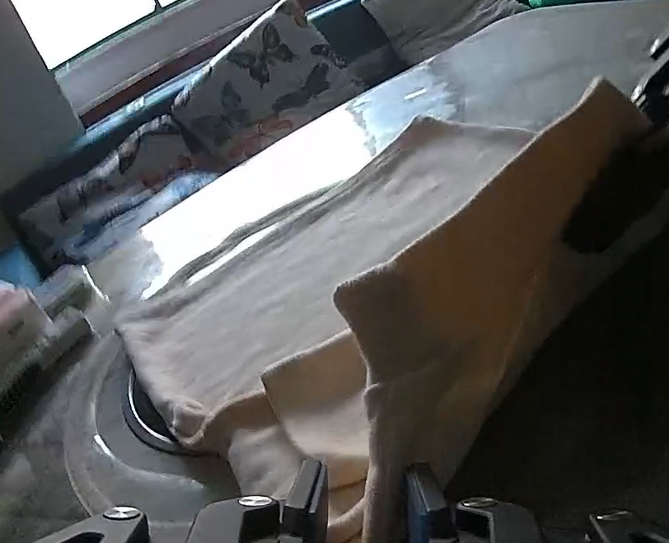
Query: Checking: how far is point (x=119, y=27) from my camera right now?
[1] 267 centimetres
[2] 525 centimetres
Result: [1]
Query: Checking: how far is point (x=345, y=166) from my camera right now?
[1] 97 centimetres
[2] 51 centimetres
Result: [2]
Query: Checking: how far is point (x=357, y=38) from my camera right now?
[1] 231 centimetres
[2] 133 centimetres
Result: [1]
